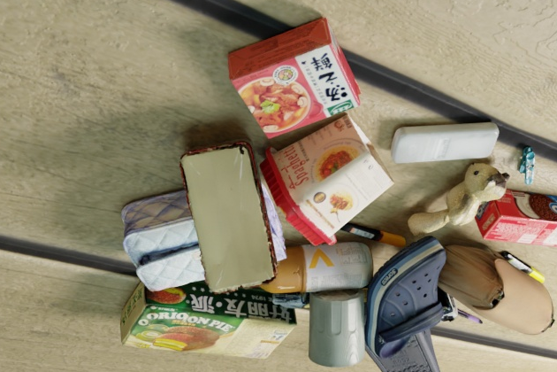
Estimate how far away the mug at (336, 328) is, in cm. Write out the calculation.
Edge pixels: (336, 290), (336, 367)
Real size across the line of sight ≈ 11.4 cm
Size in the image = 367 − 290 = 77 px
Focal length ≈ 810 px
Depth = focal length × real size ÷ size in the image = 810 × 11.4 ÷ 77 = 119.9 cm
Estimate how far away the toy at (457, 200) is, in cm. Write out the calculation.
Edge pixels: (415, 238), (496, 168)
Real size across the line of sight ≈ 14.6 cm
Size in the image = √((496 − 415)² + (238 − 168)²) = 107 px
Depth = focal length × real size ÷ size in the image = 810 × 14.6 ÷ 107 = 110.5 cm
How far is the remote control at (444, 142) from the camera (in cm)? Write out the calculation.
Edge pixels: (390, 146), (497, 140)
Real size across the line of sight ≈ 13.5 cm
Size in the image = √((497 − 390)² + (146 − 140)²) = 107 px
Depth = focal length × real size ÷ size in the image = 810 × 13.5 ÷ 107 = 102.2 cm
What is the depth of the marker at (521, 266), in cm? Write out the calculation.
Edge pixels: (499, 252), (544, 281)
Real size across the line of sight ≈ 8.8 cm
Size in the image = √((544 − 499)² + (281 − 252)²) = 54 px
Depth = focal length × real size ÷ size in the image = 810 × 8.8 ÷ 54 = 132.0 cm
